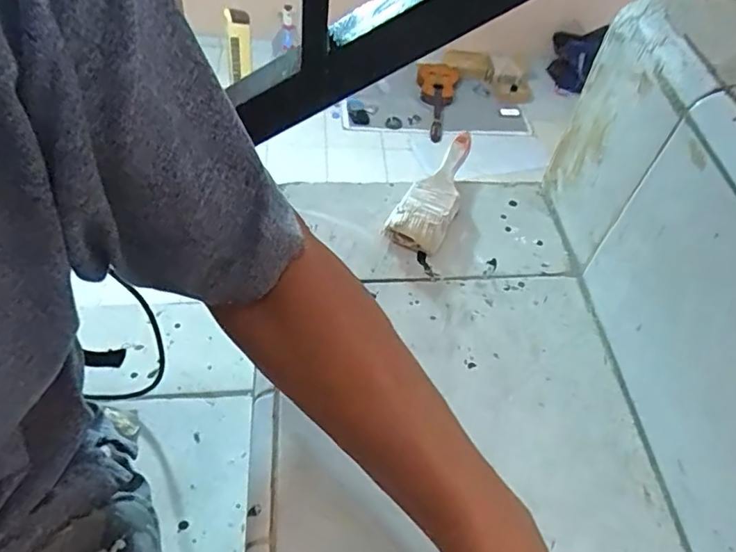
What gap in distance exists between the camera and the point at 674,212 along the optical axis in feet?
1.188

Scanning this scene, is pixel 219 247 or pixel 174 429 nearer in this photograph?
pixel 219 247

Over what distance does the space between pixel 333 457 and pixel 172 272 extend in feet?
0.538

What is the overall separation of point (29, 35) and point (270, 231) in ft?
0.484

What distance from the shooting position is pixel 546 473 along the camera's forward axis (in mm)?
380

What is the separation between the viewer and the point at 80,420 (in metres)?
0.385

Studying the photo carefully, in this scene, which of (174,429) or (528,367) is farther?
(174,429)

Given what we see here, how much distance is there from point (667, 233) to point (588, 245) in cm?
10.6

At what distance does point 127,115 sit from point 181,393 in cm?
44.1

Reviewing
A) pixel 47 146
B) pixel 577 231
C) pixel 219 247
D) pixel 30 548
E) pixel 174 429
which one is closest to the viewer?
pixel 47 146

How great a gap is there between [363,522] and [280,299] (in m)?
0.156

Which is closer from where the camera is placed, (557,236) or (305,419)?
(305,419)

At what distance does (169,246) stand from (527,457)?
27.7cm

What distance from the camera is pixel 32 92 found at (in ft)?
0.643

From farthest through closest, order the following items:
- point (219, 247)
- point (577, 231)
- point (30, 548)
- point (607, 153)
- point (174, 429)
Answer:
point (174, 429), point (577, 231), point (607, 153), point (30, 548), point (219, 247)

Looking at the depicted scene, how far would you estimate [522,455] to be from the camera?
38.8 centimetres

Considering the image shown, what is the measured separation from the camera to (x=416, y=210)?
507 millimetres

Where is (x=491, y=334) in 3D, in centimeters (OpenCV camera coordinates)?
(10.1, 4.8, 44.6)

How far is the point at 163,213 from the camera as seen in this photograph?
0.903 feet

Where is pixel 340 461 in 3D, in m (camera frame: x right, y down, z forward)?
(-0.018, 0.127, 0.376)

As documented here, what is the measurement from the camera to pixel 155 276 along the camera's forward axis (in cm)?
32.8

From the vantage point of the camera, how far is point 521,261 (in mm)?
495

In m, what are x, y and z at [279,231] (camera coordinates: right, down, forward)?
(-0.050, -0.025, 0.315)
